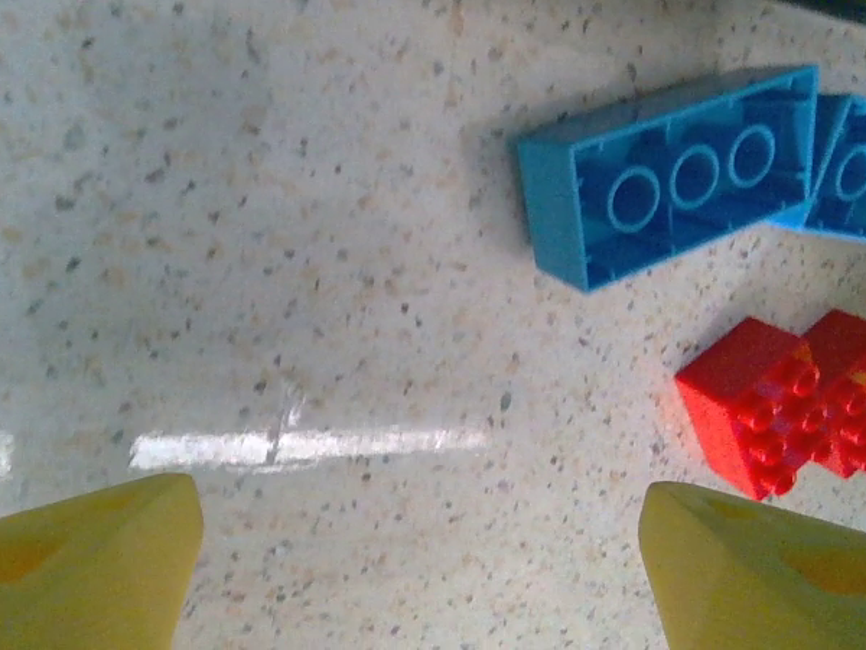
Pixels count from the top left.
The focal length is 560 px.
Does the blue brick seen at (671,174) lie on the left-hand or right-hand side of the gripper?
Measured against the claw, the blue brick seen at (671,174) lies right.
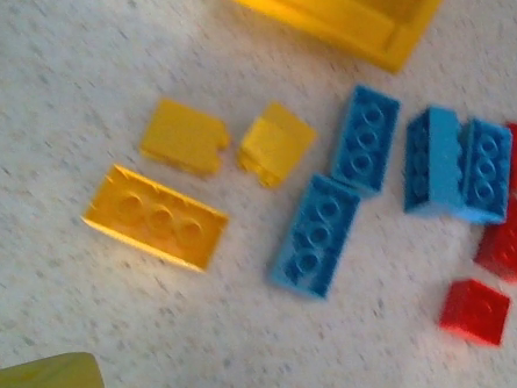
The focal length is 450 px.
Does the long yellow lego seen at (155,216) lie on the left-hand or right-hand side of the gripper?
Measured against the claw, the long yellow lego seen at (155,216) lies left.
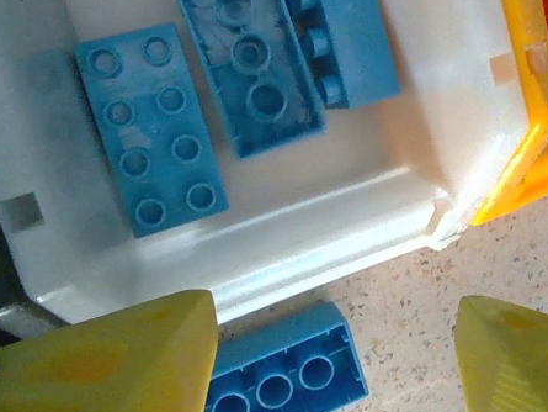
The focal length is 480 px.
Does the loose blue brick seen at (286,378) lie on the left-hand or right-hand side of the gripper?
Measured against the claw, the loose blue brick seen at (286,378) lies left.
